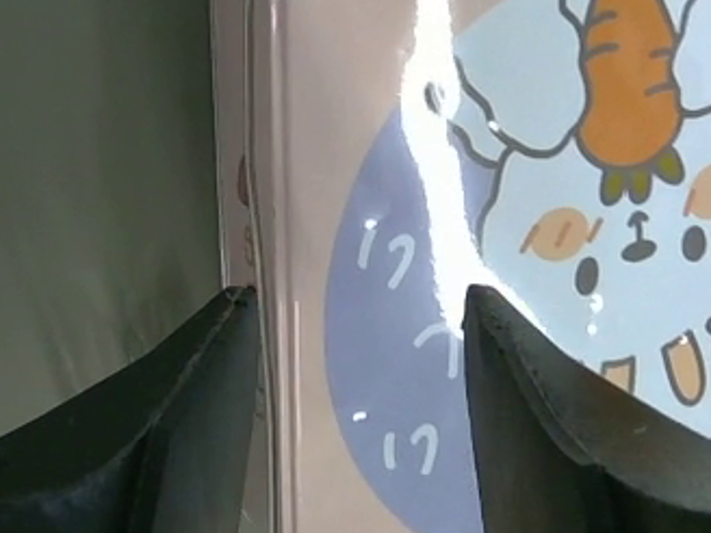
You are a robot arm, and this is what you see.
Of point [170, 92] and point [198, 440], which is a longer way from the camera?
Point [170, 92]
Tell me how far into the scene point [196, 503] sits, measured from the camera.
10 cm
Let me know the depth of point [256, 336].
15 cm
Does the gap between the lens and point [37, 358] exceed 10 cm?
Yes
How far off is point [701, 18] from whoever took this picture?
20 cm
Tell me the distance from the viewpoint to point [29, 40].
20 cm
